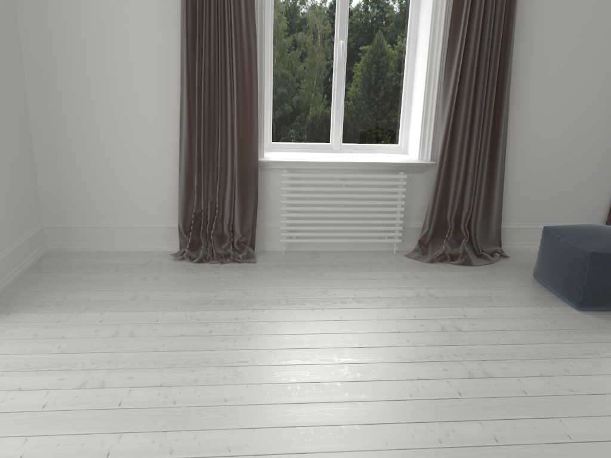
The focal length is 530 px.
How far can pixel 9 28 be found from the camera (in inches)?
126

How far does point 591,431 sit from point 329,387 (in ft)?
3.34

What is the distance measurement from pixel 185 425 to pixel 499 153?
2.80 m

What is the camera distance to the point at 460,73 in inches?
141

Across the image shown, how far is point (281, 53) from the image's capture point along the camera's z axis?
384 cm

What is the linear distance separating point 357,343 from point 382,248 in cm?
145

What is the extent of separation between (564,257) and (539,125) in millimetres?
1179

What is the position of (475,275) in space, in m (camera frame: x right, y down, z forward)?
(1.14, 0.31, 3.54)

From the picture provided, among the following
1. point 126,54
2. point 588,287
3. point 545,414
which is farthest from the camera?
point 126,54

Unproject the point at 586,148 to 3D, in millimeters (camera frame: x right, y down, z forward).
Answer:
(2068, -596, 3898)

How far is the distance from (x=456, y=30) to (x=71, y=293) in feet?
9.56

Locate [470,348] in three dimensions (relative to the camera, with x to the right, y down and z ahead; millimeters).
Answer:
(808, 586, 2591)

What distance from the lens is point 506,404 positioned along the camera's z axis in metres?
2.16

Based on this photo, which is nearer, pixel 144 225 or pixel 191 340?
pixel 191 340

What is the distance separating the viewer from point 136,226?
374cm

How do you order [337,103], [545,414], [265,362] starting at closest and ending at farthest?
[545,414] < [265,362] < [337,103]

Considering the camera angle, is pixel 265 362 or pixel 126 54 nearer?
pixel 265 362

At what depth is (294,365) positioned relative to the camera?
239cm

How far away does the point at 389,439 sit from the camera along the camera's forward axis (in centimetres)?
193

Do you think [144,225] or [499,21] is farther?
[144,225]

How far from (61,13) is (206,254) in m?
1.77

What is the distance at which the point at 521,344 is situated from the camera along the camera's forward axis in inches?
104

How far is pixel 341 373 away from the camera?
2.35m
